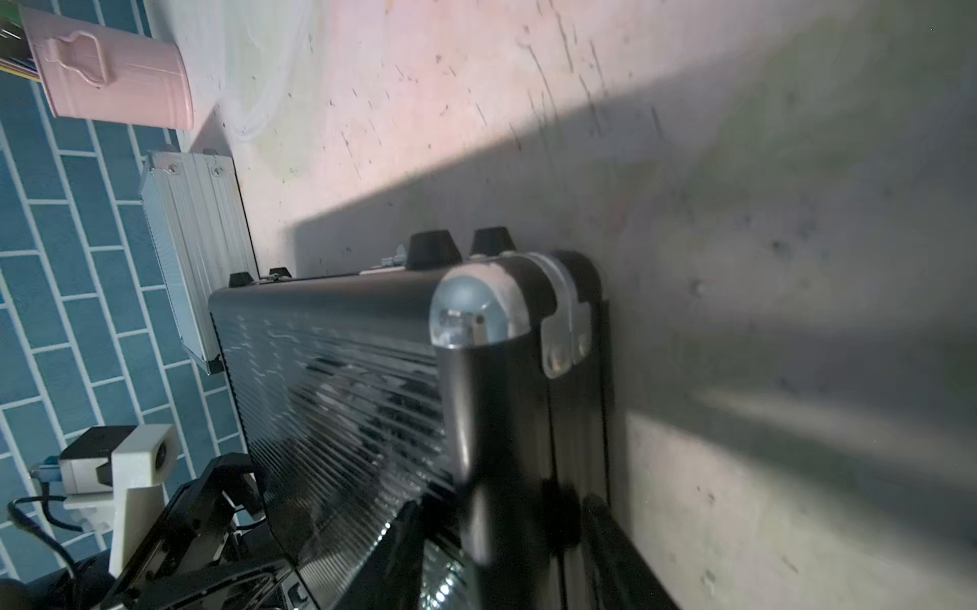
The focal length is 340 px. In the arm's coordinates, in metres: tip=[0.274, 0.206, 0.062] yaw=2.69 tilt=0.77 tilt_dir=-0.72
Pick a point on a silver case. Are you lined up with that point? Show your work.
Silver case: at (196, 253)
Where the gripper would land if lowered vertically: (491, 506)
Offset right in the picture ≈ -0.392 m
Offset up in the picture ≈ 0.031 m
Picture right, in the arm's axes = (cos(yaw), sin(yaw)) = (cos(2.69), sin(2.69)) = (-0.900, 0.436)
Picture up, in the arm's axes = (-sin(yaw), cos(yaw)) = (-0.436, -0.900)
Move = offset right × picture right + offset up × picture up = -0.392 × (-0.900, 0.436) + 0.031 × (-0.436, -0.900) = (0.339, -0.199) m
Goal = tip + move = (0.274, 0.206) + (0.339, -0.199) = (0.613, 0.007) m
Distance to move = √(0.339² + (-0.199)²) = 0.393 m
Lined up (within 0.02 m)? 0.393 ≥ 0.02, so no
